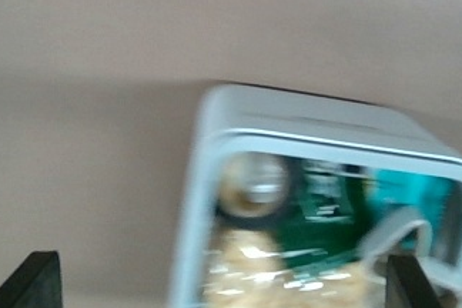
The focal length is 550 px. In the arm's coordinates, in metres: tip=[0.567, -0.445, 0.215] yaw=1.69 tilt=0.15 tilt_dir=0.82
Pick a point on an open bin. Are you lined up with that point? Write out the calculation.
Open bin: at (226, 160)
Where the gripper would land: (216, 171)
Gap right in the image ≈ 0.005 m
Gap up in the image ≈ 0.005 m
Image right, in the arm's axes = (cos(yaw), sin(yaw)) = (cos(1.69), sin(1.69)) = (-0.119, 0.993)
Image up, in the arm's axes = (-sin(yaw), cos(yaw)) = (-0.993, -0.119)
Move = gap right * image right + gap up * image up = 0.005 * (-0.119, 0.993) + 0.005 * (-0.993, -0.119) = (-0.006, 0.004) m
Goal = tip + move = (0.567, -0.445) + (-0.006, 0.004) = (0.561, -0.441) m
Length of the move = sqrt((-0.006)^2 + 0.004^2) = 0.007 m
Lined up (within 0.02 m)? 0.007 < 0.02, so yes
